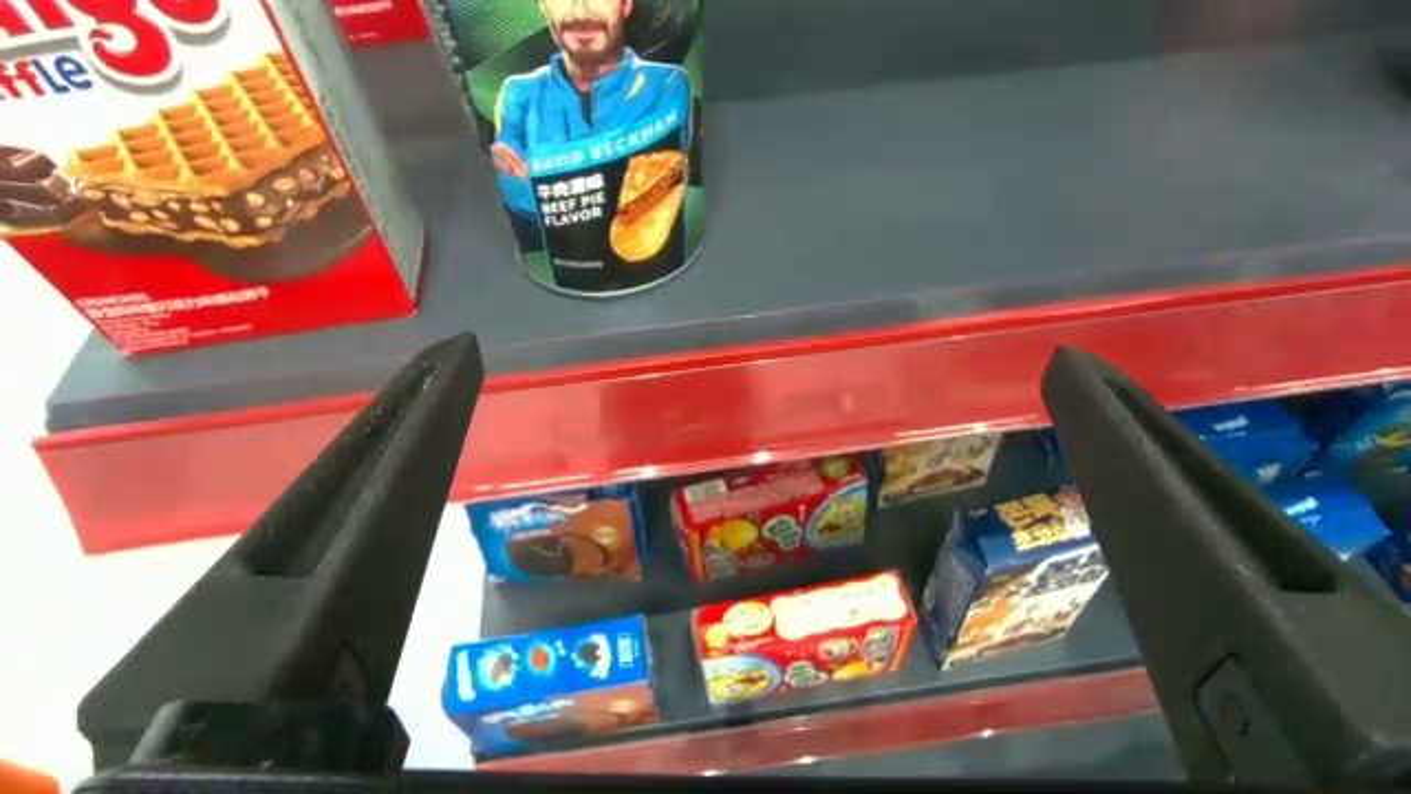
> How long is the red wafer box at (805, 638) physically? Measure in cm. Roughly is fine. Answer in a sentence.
I'd say 15cm.
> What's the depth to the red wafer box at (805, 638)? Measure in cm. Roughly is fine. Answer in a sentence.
The camera is 49cm from the red wafer box at (805, 638).
